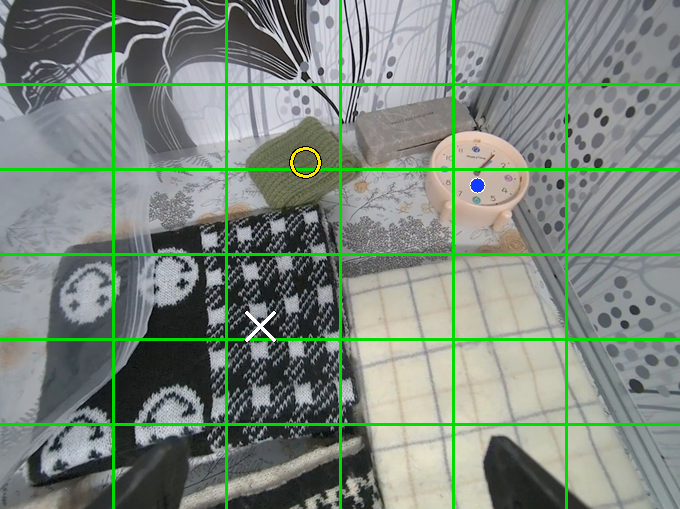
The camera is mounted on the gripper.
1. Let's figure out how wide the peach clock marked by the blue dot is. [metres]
approximately 0.125 m
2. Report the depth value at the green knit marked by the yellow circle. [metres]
approximately 0.399 m
